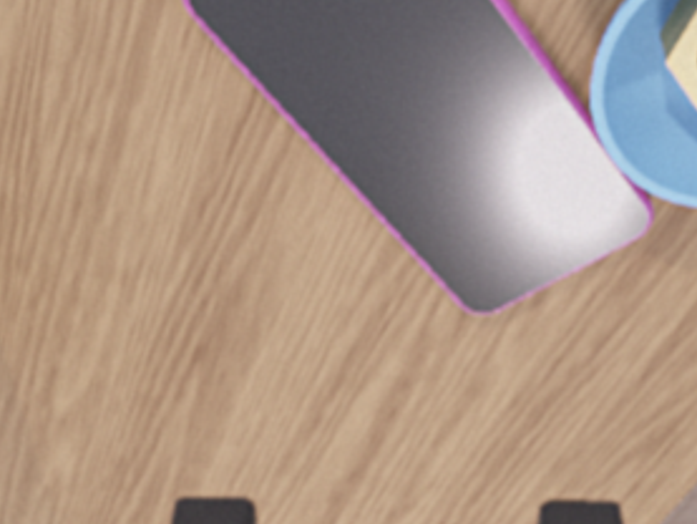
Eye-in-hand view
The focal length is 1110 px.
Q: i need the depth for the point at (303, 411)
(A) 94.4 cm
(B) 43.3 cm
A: (B) 43.3 cm
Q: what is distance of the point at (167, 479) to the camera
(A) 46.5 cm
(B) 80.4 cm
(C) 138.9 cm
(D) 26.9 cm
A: (A) 46.5 cm
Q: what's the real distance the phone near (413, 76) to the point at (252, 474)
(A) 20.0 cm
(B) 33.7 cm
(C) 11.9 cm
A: (A) 20.0 cm
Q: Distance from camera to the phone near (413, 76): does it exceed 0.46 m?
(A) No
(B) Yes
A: (A) No
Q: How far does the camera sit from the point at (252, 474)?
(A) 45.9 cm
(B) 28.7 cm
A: (A) 45.9 cm
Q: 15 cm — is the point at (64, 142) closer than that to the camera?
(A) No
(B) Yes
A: (A) No
